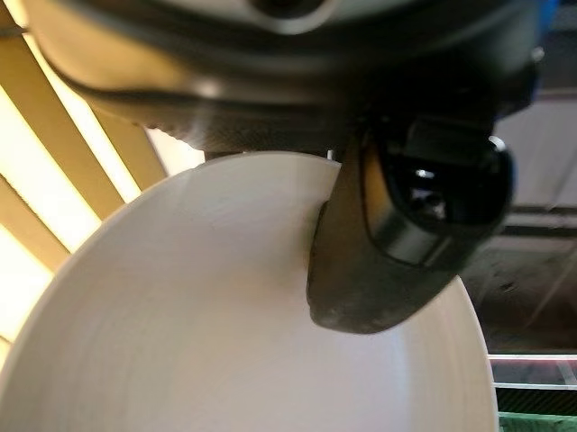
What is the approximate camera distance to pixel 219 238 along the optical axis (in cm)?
9.9

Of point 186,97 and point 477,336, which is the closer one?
point 186,97

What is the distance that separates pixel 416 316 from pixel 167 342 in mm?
109

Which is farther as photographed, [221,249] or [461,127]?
[221,249]

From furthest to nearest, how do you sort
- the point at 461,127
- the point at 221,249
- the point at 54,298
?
the point at 221,249 → the point at 54,298 → the point at 461,127

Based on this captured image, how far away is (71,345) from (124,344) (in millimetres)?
17

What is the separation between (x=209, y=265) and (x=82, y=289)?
0.04 metres

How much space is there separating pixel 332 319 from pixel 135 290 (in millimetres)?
68

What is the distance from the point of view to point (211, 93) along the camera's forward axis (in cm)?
6.4

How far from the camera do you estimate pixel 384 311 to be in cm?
8.2

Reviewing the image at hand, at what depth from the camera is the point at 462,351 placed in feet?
0.44

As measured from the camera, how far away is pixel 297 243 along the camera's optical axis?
103 mm

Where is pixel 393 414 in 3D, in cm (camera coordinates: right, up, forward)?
(4.3, -8.7, 12.8)

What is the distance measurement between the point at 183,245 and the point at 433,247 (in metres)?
0.08

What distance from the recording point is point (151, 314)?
97 mm

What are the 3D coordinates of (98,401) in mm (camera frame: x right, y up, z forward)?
(-63, -54, 85)

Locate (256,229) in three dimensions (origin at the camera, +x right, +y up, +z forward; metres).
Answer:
(-0.016, -0.001, 0.100)

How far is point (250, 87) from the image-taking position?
0.06 m

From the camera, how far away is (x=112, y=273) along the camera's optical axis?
0.09 meters

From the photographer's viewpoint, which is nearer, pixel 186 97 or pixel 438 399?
pixel 186 97

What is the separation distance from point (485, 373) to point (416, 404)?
3.6 cm

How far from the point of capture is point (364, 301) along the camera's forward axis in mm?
80

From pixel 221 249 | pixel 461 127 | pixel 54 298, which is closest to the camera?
pixel 461 127
